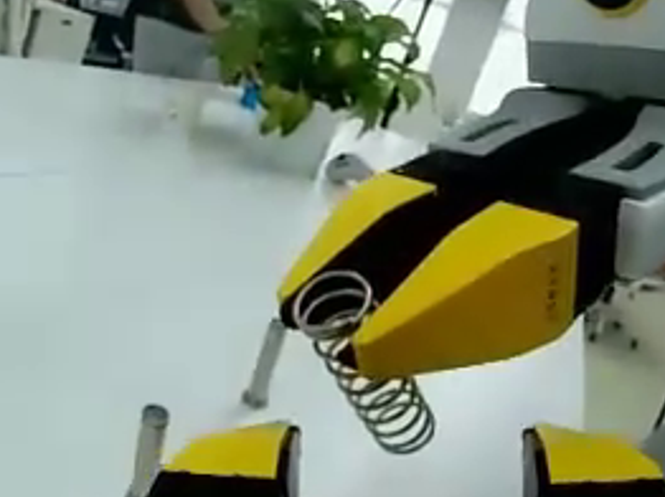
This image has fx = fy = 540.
<question>How far off is the point at (219, 422) from whoever took this picture, in cm? Roughly is fine.</question>
<answer>29</answer>
<question>Please tell me the depth of the standing metal pin located at (265, 363) as seen from the camera. (in cm) Roughly is fine.</question>
<answer>31</answer>
<question>Which of the point at (498, 224) and the point at (283, 128) is at the greater distance from the camera?</question>
<answer>point at (283, 128)</answer>
